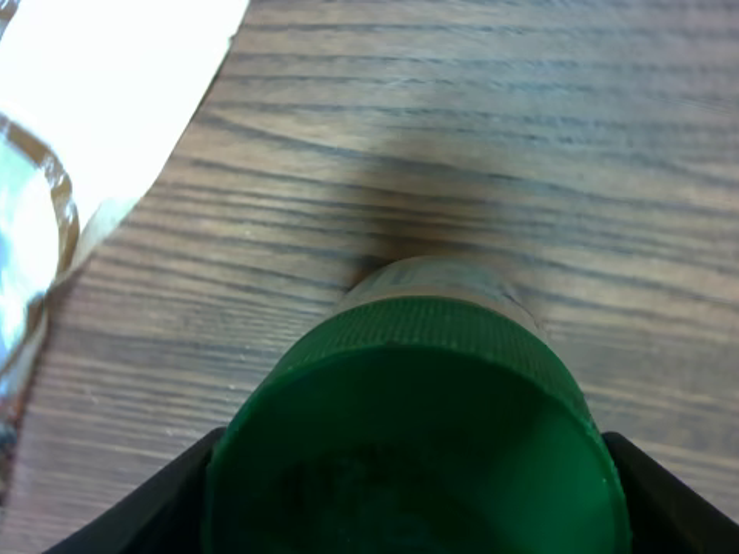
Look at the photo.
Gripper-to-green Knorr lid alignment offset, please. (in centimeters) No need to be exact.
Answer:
left 0 centimetres; up 3 centimetres
